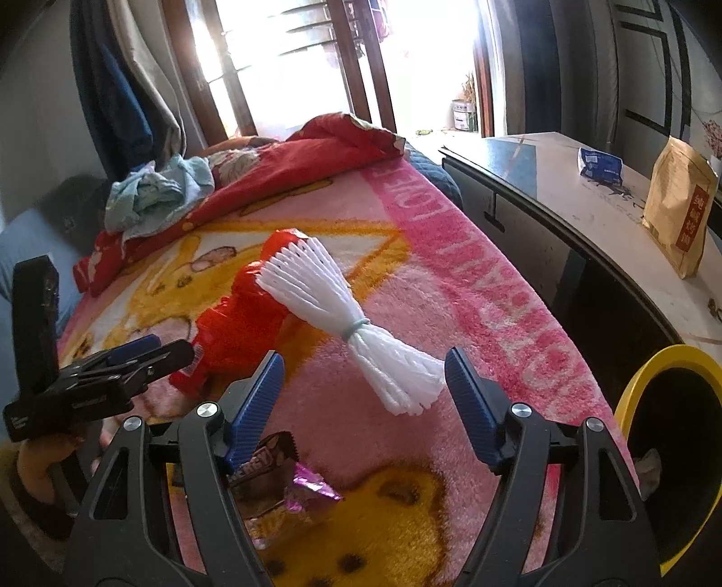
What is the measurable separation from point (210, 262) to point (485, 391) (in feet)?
1.191

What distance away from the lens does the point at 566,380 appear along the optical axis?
142mm

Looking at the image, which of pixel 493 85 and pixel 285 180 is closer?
pixel 285 180

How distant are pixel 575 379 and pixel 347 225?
281mm

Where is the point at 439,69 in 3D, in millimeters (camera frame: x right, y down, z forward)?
(703, -1950, 1855)

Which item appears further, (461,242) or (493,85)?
(493,85)

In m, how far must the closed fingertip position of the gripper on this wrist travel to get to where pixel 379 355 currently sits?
0.027

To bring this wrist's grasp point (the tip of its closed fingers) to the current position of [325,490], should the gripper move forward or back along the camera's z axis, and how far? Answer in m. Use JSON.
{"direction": "back", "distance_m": 0.020}

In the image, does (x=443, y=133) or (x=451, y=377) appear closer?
(x=451, y=377)

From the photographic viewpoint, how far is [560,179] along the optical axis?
0.592 m

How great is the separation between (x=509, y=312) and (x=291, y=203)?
0.342 metres

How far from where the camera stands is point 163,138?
85.8 cm

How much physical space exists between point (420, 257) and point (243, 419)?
21.8cm

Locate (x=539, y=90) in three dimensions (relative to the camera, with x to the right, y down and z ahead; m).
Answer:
(1.097, -1.207, 1.116)

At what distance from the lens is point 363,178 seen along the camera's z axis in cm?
42.1

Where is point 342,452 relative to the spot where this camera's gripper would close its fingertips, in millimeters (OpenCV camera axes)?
(-13, 63, 18)

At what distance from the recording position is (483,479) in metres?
0.117

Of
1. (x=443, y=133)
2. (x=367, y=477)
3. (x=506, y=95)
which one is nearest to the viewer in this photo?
(x=367, y=477)

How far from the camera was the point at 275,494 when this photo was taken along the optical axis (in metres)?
0.129

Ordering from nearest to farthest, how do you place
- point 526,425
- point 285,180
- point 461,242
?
point 526,425 < point 461,242 < point 285,180

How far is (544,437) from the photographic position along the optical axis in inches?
2.28

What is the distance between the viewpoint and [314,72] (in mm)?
1186

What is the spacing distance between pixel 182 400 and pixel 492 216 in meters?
0.847

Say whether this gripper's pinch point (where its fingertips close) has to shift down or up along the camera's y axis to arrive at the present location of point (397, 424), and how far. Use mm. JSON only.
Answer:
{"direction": "down", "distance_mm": 47}

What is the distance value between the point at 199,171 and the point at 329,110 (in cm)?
118.0

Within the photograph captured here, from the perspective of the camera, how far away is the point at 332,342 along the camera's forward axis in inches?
8.26

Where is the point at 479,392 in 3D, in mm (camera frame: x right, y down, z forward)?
(40, 36, 84)
